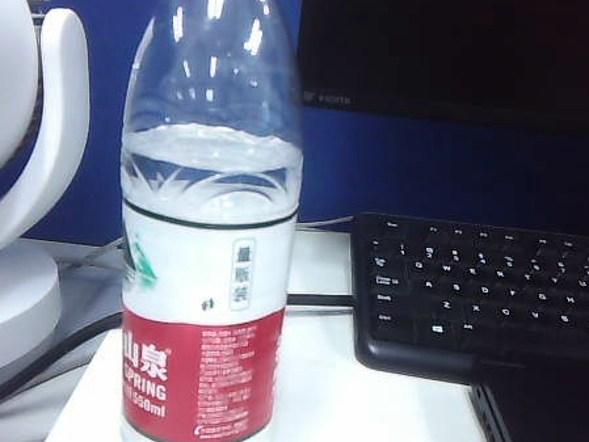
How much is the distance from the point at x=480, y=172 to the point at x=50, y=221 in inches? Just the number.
16.3
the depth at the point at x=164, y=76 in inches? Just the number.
7.4
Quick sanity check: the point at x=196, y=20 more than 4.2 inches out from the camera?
Yes.
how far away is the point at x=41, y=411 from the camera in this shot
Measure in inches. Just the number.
13.6
